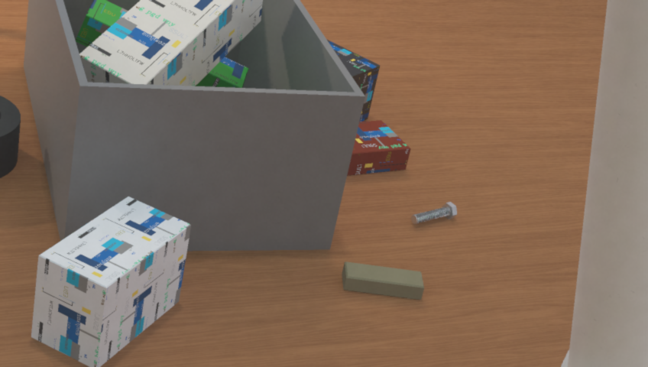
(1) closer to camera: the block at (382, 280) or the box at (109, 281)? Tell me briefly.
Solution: Closer: the box
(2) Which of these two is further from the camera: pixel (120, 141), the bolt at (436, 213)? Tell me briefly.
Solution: Farther: the bolt at (436, 213)
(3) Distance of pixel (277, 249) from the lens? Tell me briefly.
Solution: I'd say 1.199 meters.
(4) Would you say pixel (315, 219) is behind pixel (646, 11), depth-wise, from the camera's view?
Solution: yep
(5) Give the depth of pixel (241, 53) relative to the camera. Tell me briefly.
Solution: It's about 1.487 meters away.
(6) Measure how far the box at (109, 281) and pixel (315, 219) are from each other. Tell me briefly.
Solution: They're about 0.283 meters apart.
